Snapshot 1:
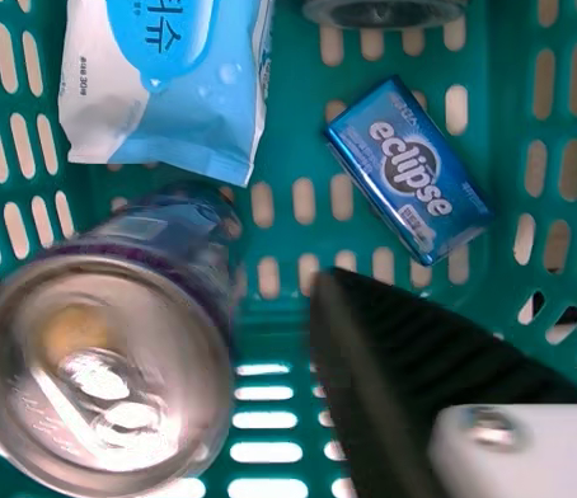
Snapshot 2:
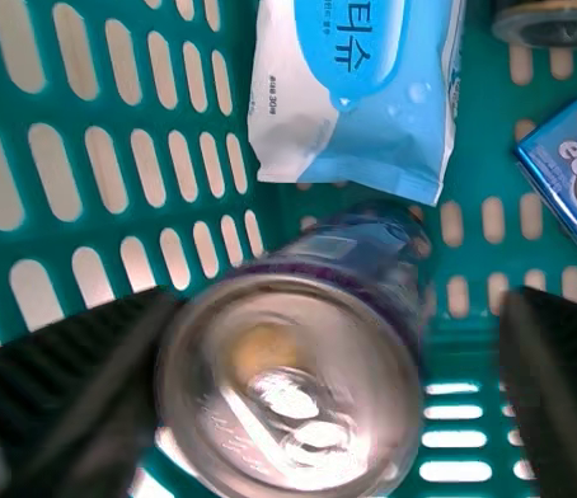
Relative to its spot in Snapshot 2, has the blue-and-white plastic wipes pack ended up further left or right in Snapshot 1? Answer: left
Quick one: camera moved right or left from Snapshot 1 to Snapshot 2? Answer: left
